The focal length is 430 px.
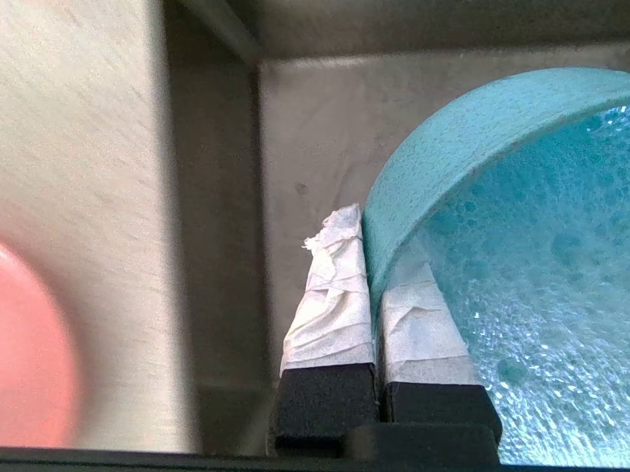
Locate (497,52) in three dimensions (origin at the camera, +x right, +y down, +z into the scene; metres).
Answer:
(0.181, -0.182, 0.422)

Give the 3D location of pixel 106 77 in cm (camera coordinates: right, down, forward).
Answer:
(-12.5, -9.5, 25.8)

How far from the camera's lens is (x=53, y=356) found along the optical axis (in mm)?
258

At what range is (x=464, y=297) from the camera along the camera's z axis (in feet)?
0.500

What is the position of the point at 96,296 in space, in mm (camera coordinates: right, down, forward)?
(-138, 38, 270)

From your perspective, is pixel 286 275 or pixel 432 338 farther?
pixel 286 275

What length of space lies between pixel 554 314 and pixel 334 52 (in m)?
0.363

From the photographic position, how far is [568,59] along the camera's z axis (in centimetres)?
41.4

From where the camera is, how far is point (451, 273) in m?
0.151

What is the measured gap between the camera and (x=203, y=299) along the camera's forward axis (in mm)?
310

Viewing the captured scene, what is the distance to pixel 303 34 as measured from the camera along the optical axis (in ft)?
1.319

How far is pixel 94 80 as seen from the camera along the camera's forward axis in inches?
10.17

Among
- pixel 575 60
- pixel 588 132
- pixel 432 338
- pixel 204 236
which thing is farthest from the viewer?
pixel 575 60

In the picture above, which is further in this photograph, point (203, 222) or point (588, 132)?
point (203, 222)

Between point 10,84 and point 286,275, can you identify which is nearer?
point 10,84

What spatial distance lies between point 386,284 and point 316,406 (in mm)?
33

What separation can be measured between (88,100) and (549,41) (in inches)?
15.69

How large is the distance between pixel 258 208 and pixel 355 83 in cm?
16.3

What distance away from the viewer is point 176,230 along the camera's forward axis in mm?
273

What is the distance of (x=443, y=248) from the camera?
0.485 feet

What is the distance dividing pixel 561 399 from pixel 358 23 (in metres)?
0.350

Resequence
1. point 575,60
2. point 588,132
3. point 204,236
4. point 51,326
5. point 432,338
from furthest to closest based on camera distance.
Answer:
1. point 575,60
2. point 204,236
3. point 51,326
4. point 588,132
5. point 432,338

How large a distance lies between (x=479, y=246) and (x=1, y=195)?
0.280m
